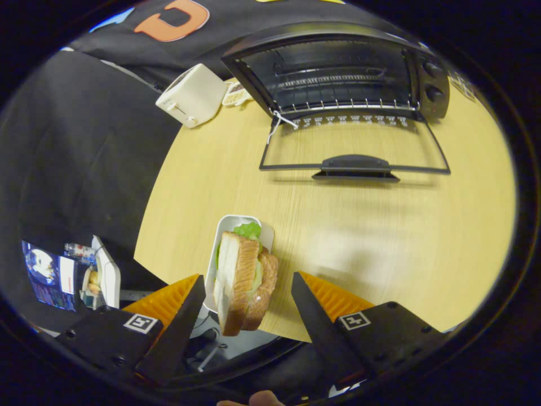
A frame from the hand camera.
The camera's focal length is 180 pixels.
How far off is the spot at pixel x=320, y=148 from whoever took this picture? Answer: roughly 0.266 metres
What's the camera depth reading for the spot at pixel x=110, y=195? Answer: roughly 0.634 metres
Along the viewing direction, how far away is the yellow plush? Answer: not in the image
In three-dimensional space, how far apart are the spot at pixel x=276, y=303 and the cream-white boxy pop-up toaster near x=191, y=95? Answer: roughly 0.504 metres
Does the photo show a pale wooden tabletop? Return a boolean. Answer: true
